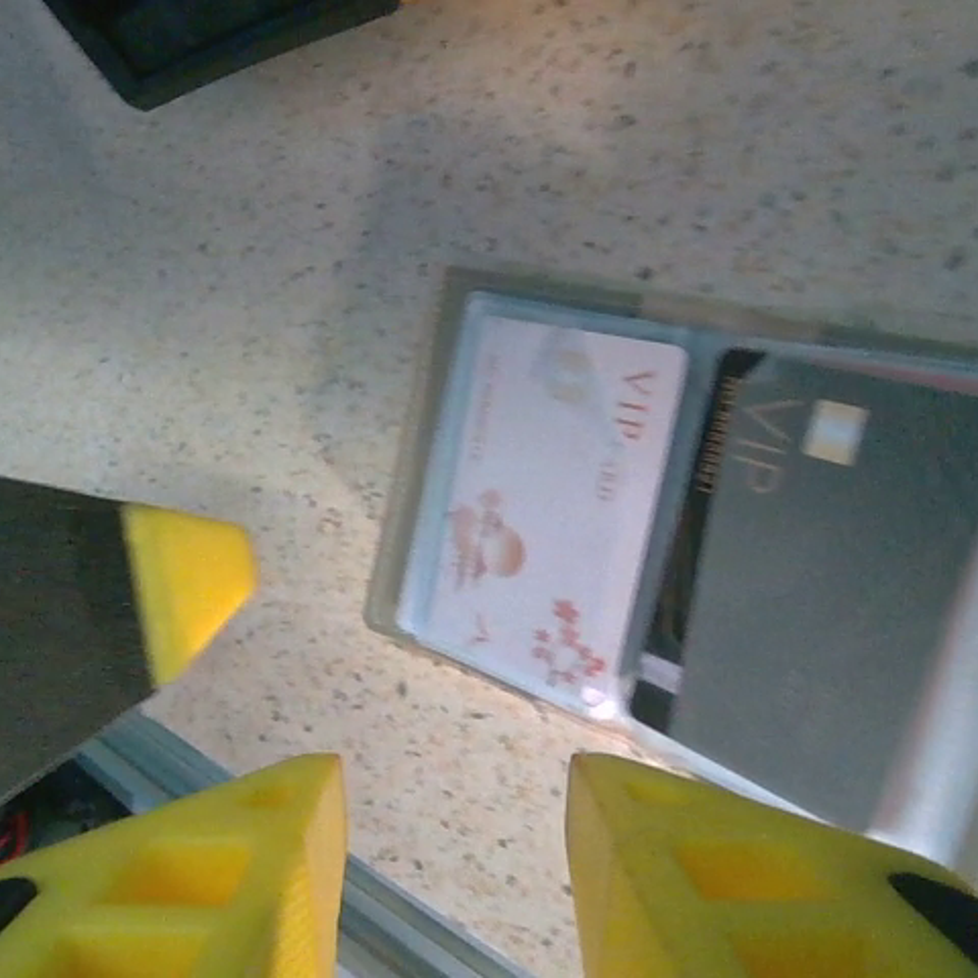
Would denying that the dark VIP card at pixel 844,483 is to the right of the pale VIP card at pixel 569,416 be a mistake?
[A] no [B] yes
B
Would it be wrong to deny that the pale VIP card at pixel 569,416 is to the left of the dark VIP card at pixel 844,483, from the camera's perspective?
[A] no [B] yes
B
